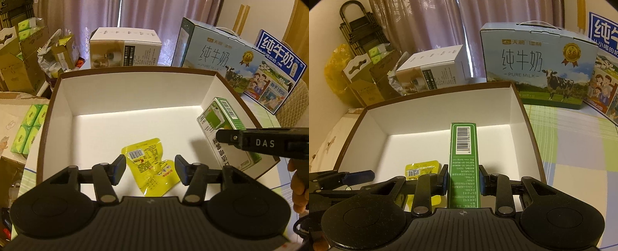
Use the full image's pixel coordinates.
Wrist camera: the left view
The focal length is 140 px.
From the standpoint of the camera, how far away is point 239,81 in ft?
1.362

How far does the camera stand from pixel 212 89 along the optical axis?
0.331 m

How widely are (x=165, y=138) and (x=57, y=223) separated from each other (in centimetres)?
27.4

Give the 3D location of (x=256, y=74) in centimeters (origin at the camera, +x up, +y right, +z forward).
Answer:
(19.1, 40.4, 42.3)

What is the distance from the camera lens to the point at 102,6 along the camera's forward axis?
0.894m

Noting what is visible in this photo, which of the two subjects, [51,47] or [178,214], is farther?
[51,47]

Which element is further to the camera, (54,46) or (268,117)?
(54,46)

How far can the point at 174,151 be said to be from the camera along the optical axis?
11.28 inches

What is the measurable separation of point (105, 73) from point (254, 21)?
84.8cm

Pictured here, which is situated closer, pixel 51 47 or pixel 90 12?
pixel 51 47

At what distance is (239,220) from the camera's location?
40 mm

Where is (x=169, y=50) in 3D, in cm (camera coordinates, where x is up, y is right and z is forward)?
(69.6, 17.8, 124.6)

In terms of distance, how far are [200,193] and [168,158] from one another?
21.4cm

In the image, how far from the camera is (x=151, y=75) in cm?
27.3

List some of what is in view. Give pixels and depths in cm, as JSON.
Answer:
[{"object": "yellow snack pouch", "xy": [150, 166], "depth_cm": 24.7}]

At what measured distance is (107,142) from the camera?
277 millimetres

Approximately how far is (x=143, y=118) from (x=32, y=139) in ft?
1.503

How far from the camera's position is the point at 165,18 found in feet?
3.322
